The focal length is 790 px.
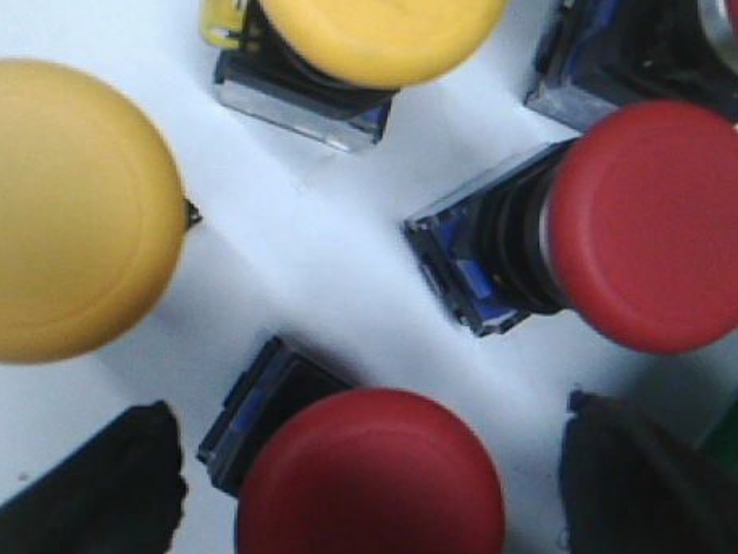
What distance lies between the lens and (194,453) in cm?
17.6

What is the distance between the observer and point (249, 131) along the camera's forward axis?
0.179 meters

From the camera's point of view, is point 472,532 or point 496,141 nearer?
point 472,532

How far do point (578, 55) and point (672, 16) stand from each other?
28 mm

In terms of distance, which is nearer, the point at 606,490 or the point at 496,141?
the point at 606,490

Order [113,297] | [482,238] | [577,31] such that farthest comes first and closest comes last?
1. [577,31]
2. [482,238]
3. [113,297]

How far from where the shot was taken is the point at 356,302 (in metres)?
0.185

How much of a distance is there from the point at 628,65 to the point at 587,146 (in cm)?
4.8

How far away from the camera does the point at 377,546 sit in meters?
0.107

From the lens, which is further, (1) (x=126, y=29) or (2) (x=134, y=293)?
(1) (x=126, y=29)

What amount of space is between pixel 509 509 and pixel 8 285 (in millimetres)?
136

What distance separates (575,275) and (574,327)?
0.085m

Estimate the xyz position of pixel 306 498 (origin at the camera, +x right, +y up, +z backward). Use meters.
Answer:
(-0.008, -0.029, -0.106)

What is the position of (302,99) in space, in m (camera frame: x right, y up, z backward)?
(-0.013, 0.034, -0.151)

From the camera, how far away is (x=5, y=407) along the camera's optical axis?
6.57 inches

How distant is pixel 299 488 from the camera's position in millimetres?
105

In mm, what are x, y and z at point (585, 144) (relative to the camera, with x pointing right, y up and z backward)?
(32, 20, -118)

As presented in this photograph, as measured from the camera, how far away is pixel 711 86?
149 mm

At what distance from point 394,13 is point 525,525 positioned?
13.4cm

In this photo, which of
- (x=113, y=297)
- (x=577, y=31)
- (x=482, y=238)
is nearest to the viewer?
(x=113, y=297)

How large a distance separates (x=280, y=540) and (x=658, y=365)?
13.1 centimetres

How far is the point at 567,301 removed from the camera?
13.1cm

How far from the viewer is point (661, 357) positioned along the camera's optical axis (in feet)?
0.667
